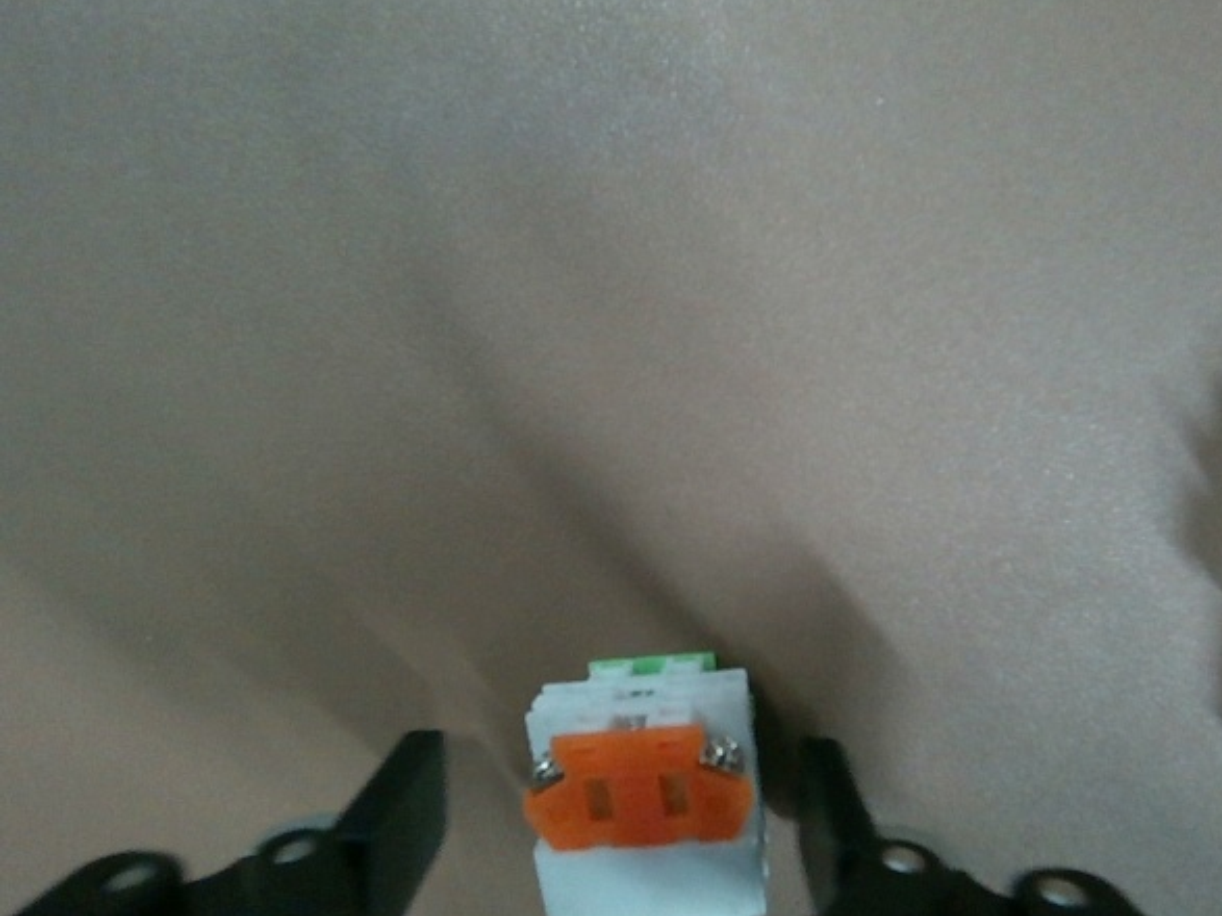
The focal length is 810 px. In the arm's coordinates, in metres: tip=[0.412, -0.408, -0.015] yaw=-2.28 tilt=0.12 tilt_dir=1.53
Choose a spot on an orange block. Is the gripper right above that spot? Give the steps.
Orange block: pixel (635, 790)
Spot straight below the gripper: (622, 803)
Gap right in the picture ≈ 0.008 m
Gap up in the picture ≈ 0.024 m
Picture right, in the arm's axes = (cos(yaw), sin(yaw)) = (cos(-2.28), sin(-2.28)) = (-0.651, -0.759)
Picture up, in the arm's axes = (-sin(yaw), cos(yaw)) = (0.759, -0.651)
Move = gap right × picture right + gap up × picture up = 0.008 × (-0.651, -0.759) + 0.024 × (0.759, -0.651) = (0.013, -0.022) m
Target = tip + move = (0.412, -0.408) + (0.013, -0.022) = (0.425, -0.430) m
Length of the move = √(0.013² + (-0.022)²) = 0.026 m
Lined up (within 0.02 m)? 0.026 ≥ 0.02, so no
